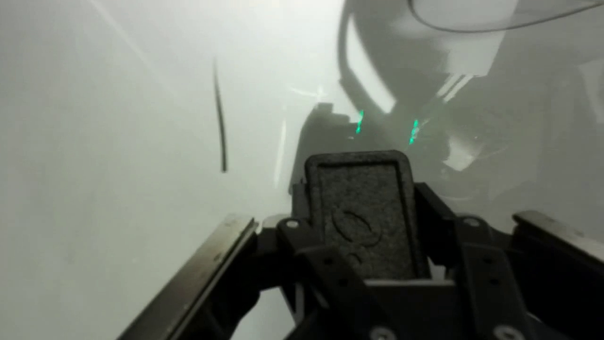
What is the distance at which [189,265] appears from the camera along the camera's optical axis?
0.326 ft

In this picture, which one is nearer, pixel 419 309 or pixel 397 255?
pixel 419 309

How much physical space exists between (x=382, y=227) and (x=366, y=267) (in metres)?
0.02

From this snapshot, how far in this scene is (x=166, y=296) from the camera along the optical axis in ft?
0.29

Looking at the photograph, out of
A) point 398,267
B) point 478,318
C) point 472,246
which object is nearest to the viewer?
point 478,318

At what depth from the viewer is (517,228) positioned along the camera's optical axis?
0.12 m

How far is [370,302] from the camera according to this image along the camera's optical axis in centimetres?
7.8

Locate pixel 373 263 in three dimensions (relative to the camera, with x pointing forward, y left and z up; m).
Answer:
(0.140, -0.029, -0.038)

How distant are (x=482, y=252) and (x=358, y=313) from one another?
0.05 meters

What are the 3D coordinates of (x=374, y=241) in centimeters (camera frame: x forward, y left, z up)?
(14.4, -3.0, -3.0)

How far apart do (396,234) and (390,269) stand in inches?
0.58

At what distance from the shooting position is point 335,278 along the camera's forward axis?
0.291 feet

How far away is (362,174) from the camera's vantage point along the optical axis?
0.16 meters

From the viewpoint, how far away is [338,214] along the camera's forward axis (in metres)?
0.15

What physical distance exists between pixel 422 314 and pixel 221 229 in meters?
0.07

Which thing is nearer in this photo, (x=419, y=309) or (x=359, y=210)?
(x=419, y=309)

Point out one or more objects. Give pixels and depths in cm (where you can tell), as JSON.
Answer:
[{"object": "short separate stroke", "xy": [220, 118]}, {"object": "eraser", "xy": [368, 188], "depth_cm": 15.3}]

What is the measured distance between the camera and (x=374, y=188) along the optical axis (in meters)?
0.15
